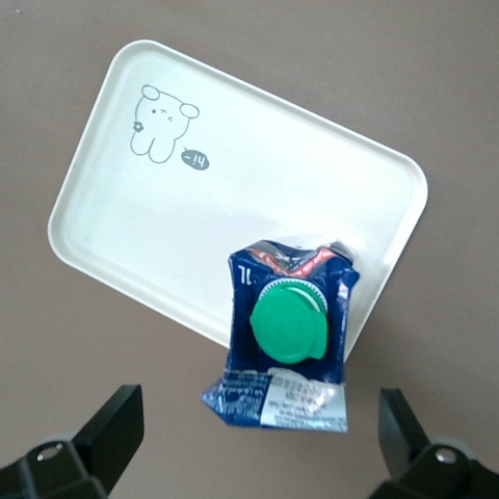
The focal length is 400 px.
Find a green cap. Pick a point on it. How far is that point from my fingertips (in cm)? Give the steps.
Where the fingertips would meet: pixel (265, 397), depth ~ 16.4 cm
Green cap: pixel (290, 326), depth ~ 20.3 cm
Forward = object depth - fingertip depth = 20.3 - 16.4 = 3.9 cm
Right of the fingertips ~ 1.0 cm
Down from the fingertips ~ -2.2 cm
Total distance = sqrt(forward**2 + right**2 + down**2) = sqrt(3.9**2 + 1.0**2 + (-2.2)**2) = 4.6 cm
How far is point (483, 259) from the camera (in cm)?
34.3
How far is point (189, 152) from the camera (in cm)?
36.6
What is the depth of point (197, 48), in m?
0.361
